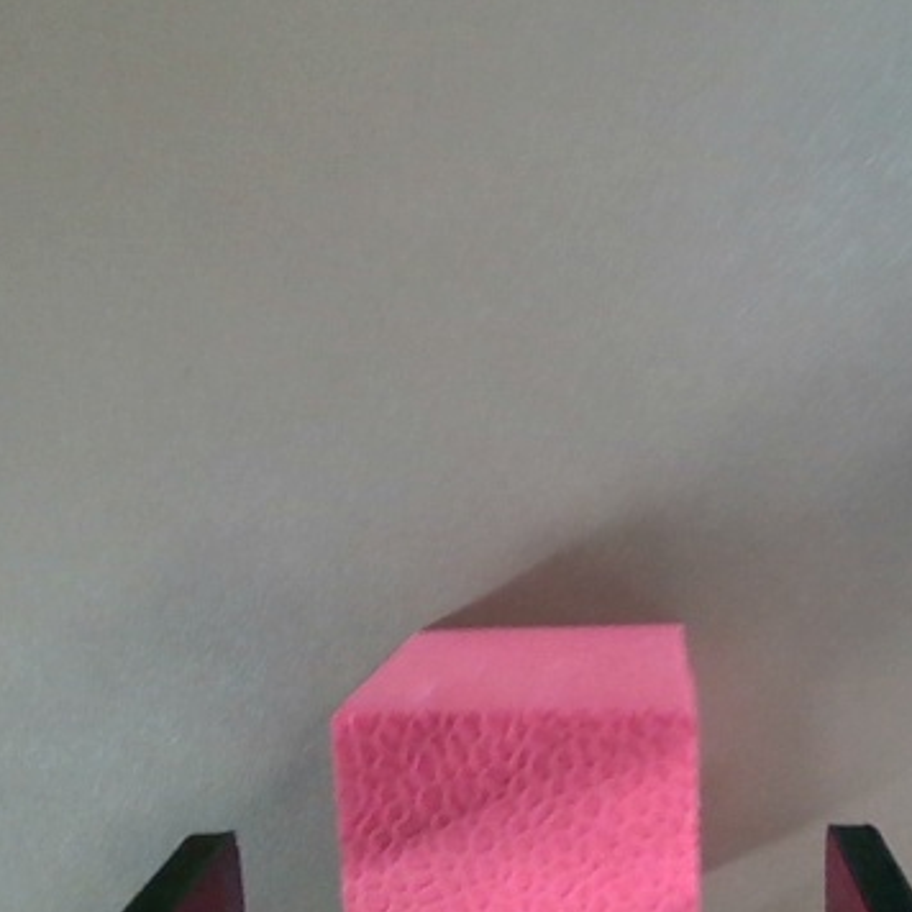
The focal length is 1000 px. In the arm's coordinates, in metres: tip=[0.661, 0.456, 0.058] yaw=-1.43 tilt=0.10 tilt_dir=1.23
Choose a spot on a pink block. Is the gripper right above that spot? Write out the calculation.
Pink block: pixel (518, 764)
Where the gripper would land: (535, 846)
Gap right in the picture ≈ -0.002 m
Gap up in the picture ≈ 0.015 m
Picture right, in the arm's axes = (cos(yaw), sin(yaw)) = (cos(-1.43), sin(-1.43)) = (0.140, -0.990)
Picture up, in the arm's axes = (-sin(yaw), cos(yaw)) = (0.990, 0.140)
Move = gap right × picture right + gap up × picture up = -0.002 × (0.140, -0.990) + 0.015 × (0.990, 0.140) = (0.015, 0.004) m
Target = tip + move = (0.661, 0.456) + (0.015, 0.004) = (0.676, 0.460) m
Length of the move = √(0.015² + 0.004²) = 0.016 m
Lined up (within 0.02 m)? 0.016 < 0.02, so yes
